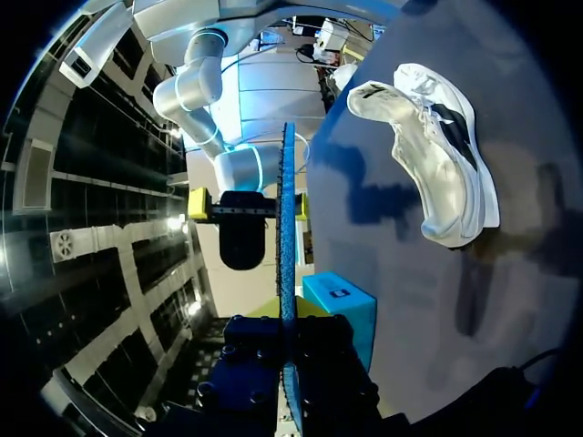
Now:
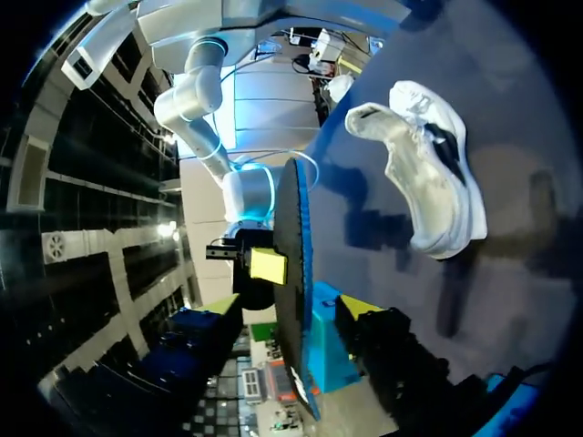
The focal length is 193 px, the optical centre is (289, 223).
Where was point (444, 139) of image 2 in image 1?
[452, 121]
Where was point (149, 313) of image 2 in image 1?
[160, 306]
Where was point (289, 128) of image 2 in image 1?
[294, 118]
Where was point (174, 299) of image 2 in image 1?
[185, 292]
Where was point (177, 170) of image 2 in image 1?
[184, 163]
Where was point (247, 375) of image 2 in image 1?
hidden
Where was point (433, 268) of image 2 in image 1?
[445, 257]
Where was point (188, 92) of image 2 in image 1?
[188, 83]
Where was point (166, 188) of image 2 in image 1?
[174, 182]
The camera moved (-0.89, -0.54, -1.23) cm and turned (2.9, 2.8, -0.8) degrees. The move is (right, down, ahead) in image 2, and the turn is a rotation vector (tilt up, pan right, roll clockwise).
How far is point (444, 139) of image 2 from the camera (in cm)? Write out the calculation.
Same point in image 1: (452, 121)
Lens distortion: too large to triangulate
Depth by eye ≈ 17.2 cm
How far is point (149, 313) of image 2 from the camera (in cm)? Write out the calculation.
Same point in image 1: (160, 306)
Lens distortion: too large to triangulate
Depth by eye ≈ 389.8 cm
